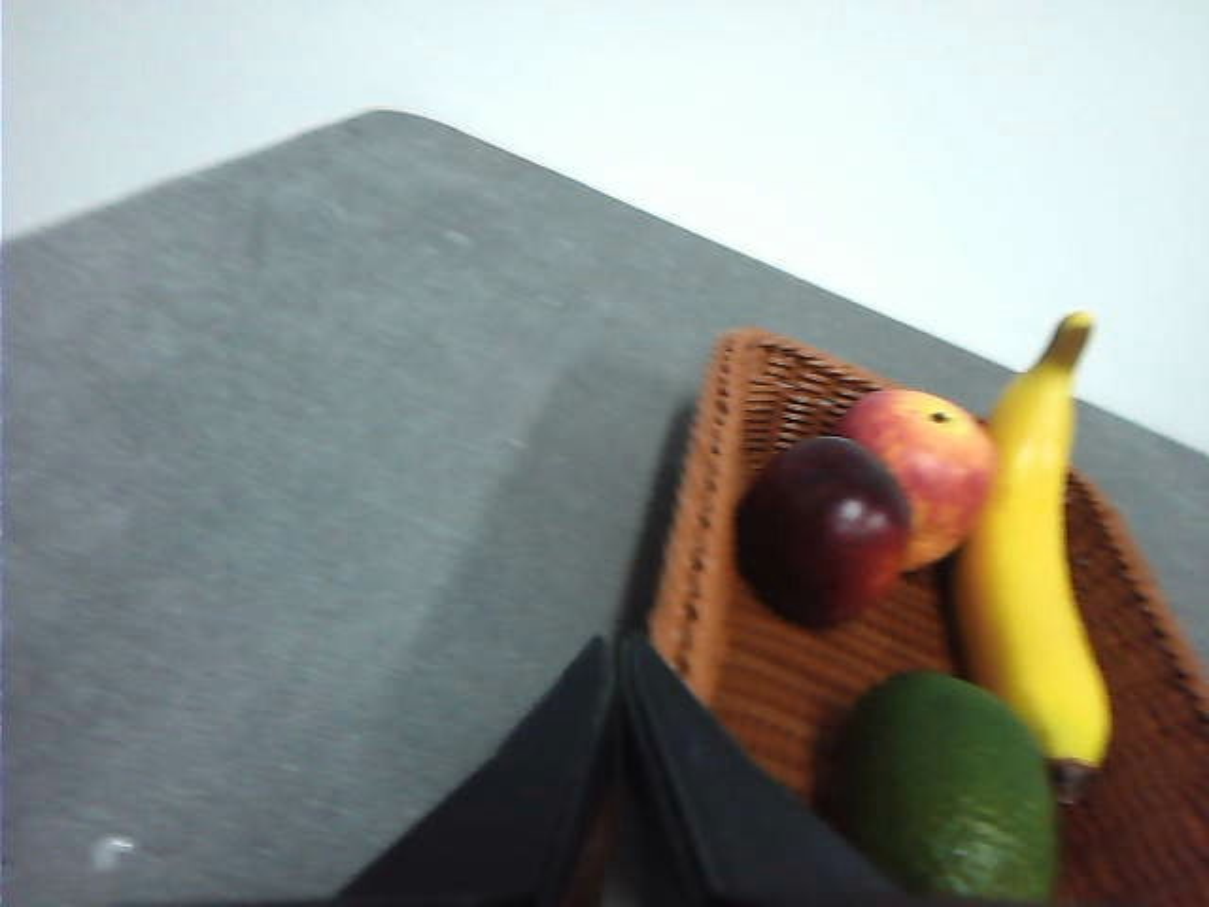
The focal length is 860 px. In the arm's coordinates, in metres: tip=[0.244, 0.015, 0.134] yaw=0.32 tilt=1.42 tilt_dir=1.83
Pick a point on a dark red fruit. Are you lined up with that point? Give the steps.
Dark red fruit: pixel (824, 528)
Where the gripper would land if it went straight down: below the image
Gap right in the image: about 0.094 m
Gap up in the image: about 0.151 m
Image right, in the arm's axes = (cos(yaw), sin(yaw)) = (cos(0.32), sin(0.32)) = (0.949, 0.315)
Image up, in the arm's axes = (-sin(yaw), cos(yaw)) = (-0.315, 0.949)
Move = gap right * image right + gap up * image up = 0.094 * (0.949, 0.315) + 0.151 * (-0.315, 0.949) = (0.042, 0.173) m
Target = tip + move = (0.244, 0.015) + (0.042, 0.173) = (0.286, 0.188) m
Length of the move = sqrt(0.042^2 + 0.173^2) = 0.178 m
Lined up (within 0.02 m)? 0.178 >= 0.02, so no
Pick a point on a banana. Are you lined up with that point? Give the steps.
Banana: pixel (1030, 547)
Where the gripper would land if it went straight down: below the image
Gap right in the image: about 0.194 m
Gap up in the image: about 0.188 m
Image right, in the arm's axes = (cos(yaw), sin(yaw)) = (cos(0.32), sin(0.32)) = (0.949, 0.315)
Image up, in the arm's axes = (-sin(yaw), cos(yaw)) = (-0.315, 0.949)
Move = gap right * image right + gap up * image up = 0.194 * (0.949, 0.315) + 0.188 * (-0.315, 0.949) = (0.125, 0.240) m
Target = tip + move = (0.244, 0.015) + (0.125, 0.240) = (0.369, 0.255) m
Length of the move = sqrt(0.125^2 + 0.240^2) = 0.271 m
Lined up (within 0.02 m)? 0.271 >= 0.02, so no
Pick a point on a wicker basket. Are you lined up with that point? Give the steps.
Wicker basket: pixel (705, 496)
Where the gripper would land if it went straight down: below the image
Gap right in the image: about 0.046 m
Gap up in the image: about 0.136 m
Image right, in the arm's axes = (cos(yaw), sin(yaw)) = (cos(0.32), sin(0.32)) = (0.949, 0.315)
Image up, in the arm's axes = (-sin(yaw), cos(yaw)) = (-0.315, 0.949)
Move = gap right * image right + gap up * image up = 0.046 * (0.949, 0.315) + 0.136 * (-0.315, 0.949) = (0.001, 0.144) m
Target = tip + move = (0.244, 0.015) + (0.001, 0.144) = (0.245, 0.159) m
Length of the move = sqrt(0.001^2 + 0.144^2) = 0.144 m
Lined up (within 0.02 m)? 0.144 >= 0.02, so no
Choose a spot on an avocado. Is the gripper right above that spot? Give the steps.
Avocado: pixel (949, 785)
Where the gripper would land if it went straight down: below the image
Gap right in the image: about 0.108 m
Gap up in the image: about 0.054 m
Image right, in the arm's axes = (cos(yaw), sin(yaw)) = (cos(0.32), sin(0.32)) = (0.949, 0.315)
Image up, in the arm's axes = (-sin(yaw), cos(yaw)) = (-0.315, 0.949)
Move = gap right * image right + gap up * image up = 0.108 * (0.949, 0.315) + 0.054 * (-0.315, 0.949) = (0.085, 0.085) m
Target = tip + move = (0.244, 0.015) + (0.085, 0.085) = (0.329, 0.100) m
Length of the move = sqrt(0.085^2 + 0.085^2) = 0.120 m
Lined up (within 0.02 m)? 0.120 >= 0.02, so no
